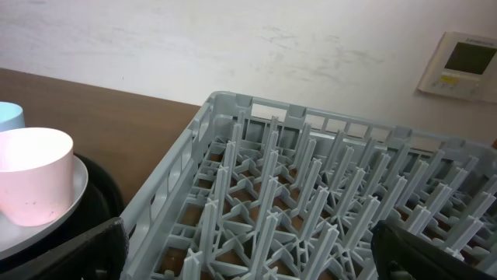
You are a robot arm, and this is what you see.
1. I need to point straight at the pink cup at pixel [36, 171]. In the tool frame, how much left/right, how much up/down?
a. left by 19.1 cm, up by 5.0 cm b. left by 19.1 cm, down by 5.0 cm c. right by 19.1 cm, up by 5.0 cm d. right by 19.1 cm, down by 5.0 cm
b
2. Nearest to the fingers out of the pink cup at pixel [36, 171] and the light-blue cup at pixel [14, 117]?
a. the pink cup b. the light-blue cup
a
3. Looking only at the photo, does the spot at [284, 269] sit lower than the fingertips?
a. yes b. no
a
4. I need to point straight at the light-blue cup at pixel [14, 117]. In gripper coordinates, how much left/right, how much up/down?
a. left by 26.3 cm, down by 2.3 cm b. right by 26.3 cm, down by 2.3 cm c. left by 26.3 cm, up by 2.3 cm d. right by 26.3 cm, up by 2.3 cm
a
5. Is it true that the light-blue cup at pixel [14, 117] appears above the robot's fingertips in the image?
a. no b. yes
b
